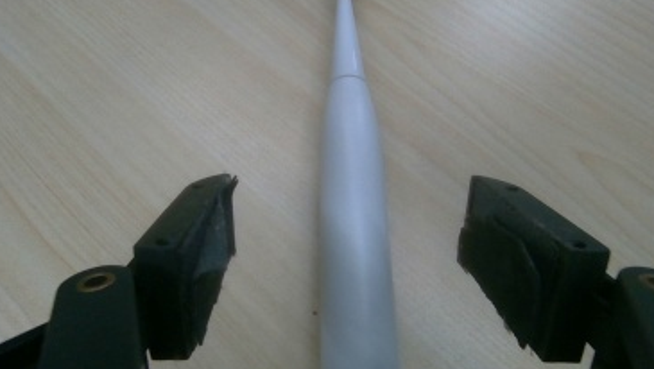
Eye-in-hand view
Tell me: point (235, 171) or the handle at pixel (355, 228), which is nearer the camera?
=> The handle at pixel (355, 228)
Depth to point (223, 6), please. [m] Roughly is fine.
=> 0.19 metres
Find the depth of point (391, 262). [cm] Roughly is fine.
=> 14 centimetres
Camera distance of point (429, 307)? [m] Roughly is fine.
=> 0.15 metres
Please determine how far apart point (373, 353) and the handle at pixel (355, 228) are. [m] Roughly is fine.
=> 0.04 metres
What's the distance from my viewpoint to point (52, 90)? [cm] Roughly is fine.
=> 17 centimetres
